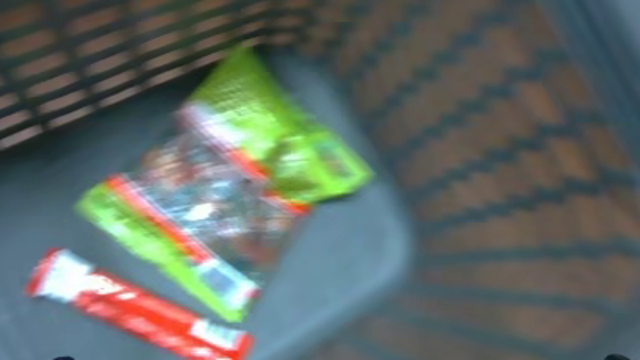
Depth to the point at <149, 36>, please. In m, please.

approx. 0.327 meters

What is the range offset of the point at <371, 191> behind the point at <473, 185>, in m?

approx. 0.096 meters

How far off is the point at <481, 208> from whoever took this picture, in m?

approx. 0.331 meters

